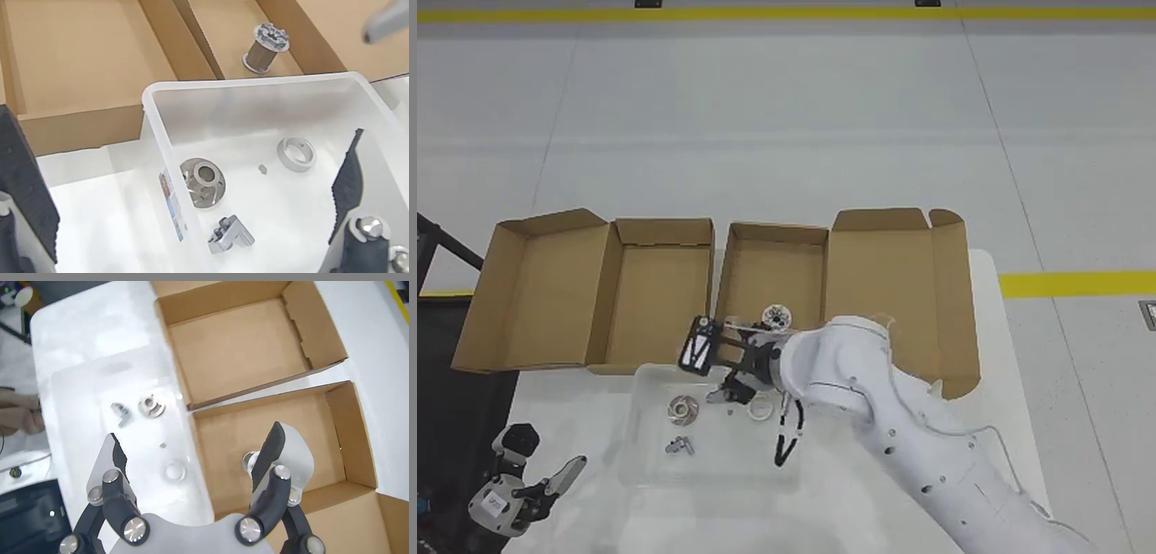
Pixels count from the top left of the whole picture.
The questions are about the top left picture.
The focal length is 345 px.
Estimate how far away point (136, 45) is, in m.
0.489
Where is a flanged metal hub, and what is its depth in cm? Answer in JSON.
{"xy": [205, 181], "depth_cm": 37.4}
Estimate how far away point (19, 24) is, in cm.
45.1
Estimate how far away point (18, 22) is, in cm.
45.2
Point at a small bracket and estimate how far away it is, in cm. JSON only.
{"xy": [231, 233], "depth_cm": 34.8}
